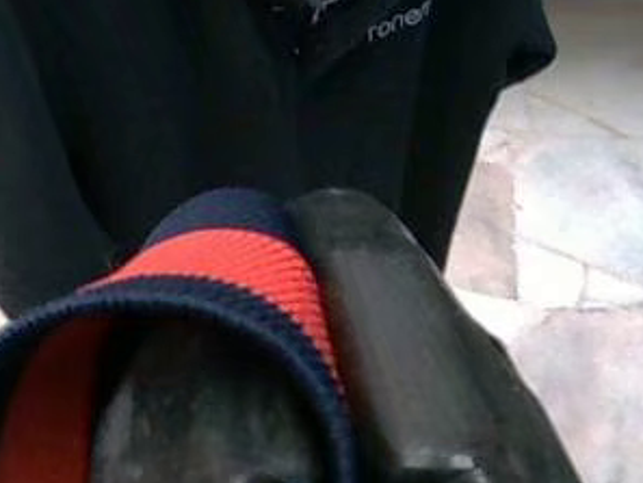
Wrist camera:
How far into the scene is point (585, 211), counting from the camera?
[a] 2.03 m
[b] 1.20 m
=> [b] 1.20 m
What's the range from the camera to point (605, 471)?
[a] 0.57 m
[b] 0.92 m
=> [b] 0.92 m
Looking at this photo, is point (483, 81) or point (239, 293) farther from where the picture was taken?
[a] point (483, 81)
[b] point (239, 293)
=> [a] point (483, 81)
Could you estimate how far point (540, 196) is from the camera?
[a] 1.22 m
[b] 0.30 m
[c] 0.61 m
=> [a] 1.22 m
Please tell me whether point (55, 9) or point (626, 451) is farther from the camera.
[a] point (626, 451)
[b] point (55, 9)
=> [a] point (626, 451)
Can you measure point (239, 293) to point (626, 451)?
[a] 1.86 m
[b] 0.95 m
[c] 3.64 m
=> [b] 0.95 m
What distance separates point (483, 81) from point (540, 196)?
[a] 0.22 m
[b] 0.68 m
[c] 0.39 m
[d] 1.19 m
=> [b] 0.68 m
